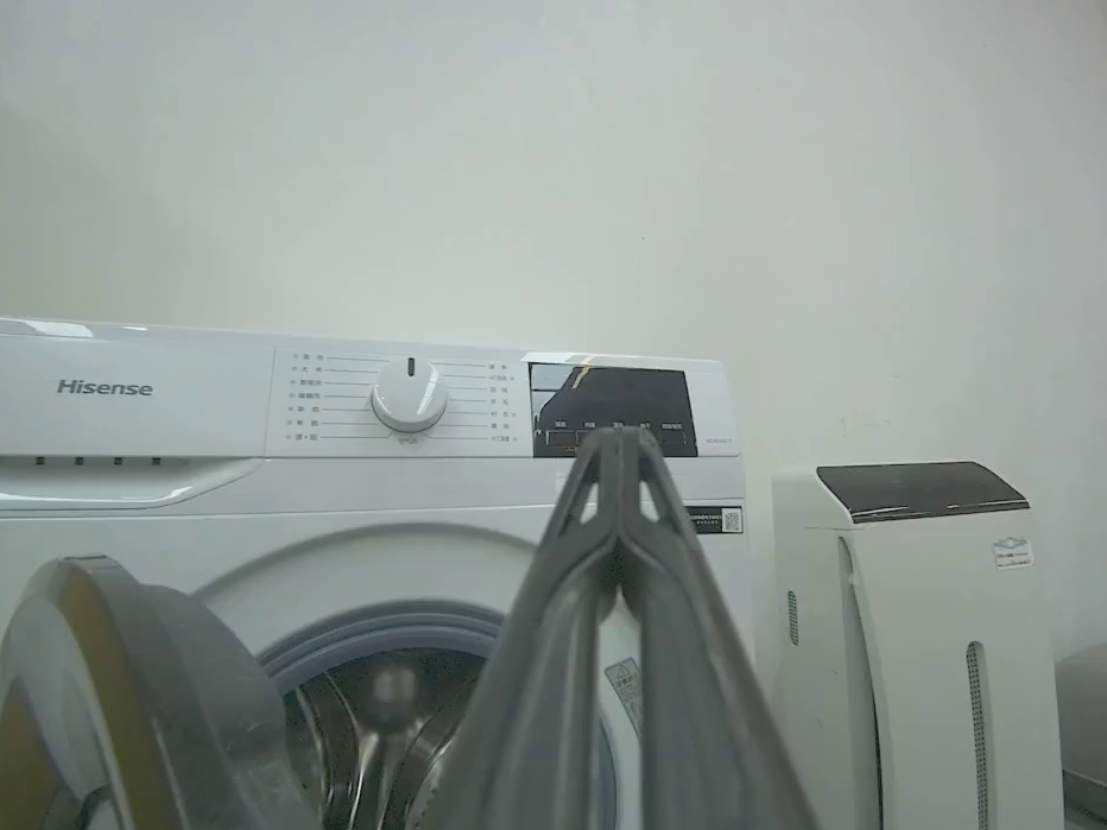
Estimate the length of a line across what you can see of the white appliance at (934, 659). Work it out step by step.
Real size: about 40.9 cm
Edges: (779, 665), (1051, 656)
Apparent size = sqrt((1051 - 779)^2 + (665 - 656)^2) = 272 px
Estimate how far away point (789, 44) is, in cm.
130.6
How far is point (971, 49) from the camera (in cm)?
147.5
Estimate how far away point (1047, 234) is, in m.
1.482
